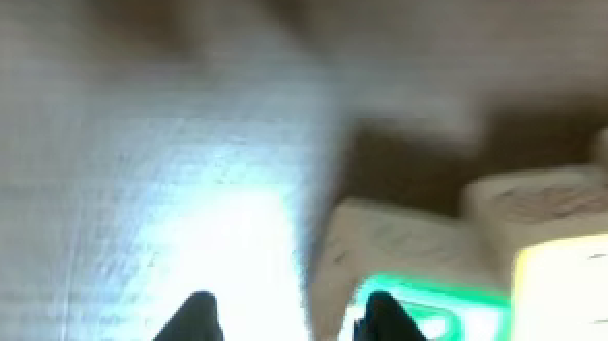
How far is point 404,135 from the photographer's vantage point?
0.142 metres

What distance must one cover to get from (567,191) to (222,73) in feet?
0.244

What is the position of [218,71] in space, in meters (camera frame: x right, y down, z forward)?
(-0.017, -0.020, 0.132)

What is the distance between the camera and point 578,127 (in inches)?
5.77

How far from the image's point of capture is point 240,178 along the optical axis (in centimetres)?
14.1

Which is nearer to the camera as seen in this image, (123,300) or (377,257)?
(377,257)

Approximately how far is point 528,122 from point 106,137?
3.48 inches

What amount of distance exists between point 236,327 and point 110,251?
1.30 inches

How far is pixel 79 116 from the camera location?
132 millimetres

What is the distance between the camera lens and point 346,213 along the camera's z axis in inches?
5.62

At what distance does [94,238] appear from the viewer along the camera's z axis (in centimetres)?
14.2

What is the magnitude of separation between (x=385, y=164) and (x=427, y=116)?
1.3 cm

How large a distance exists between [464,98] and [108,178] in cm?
7.5

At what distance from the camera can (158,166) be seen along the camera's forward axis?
0.138 m

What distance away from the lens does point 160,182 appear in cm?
14.0

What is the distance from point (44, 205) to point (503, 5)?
0.335 feet

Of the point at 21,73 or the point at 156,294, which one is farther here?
the point at 156,294

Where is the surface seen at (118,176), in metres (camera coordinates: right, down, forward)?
(-0.038, 0.001, 0.138)

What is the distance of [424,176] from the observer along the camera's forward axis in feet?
0.480

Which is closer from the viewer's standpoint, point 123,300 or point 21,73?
point 21,73

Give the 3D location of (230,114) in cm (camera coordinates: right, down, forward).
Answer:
(-1.5, -1.1, 13.6)
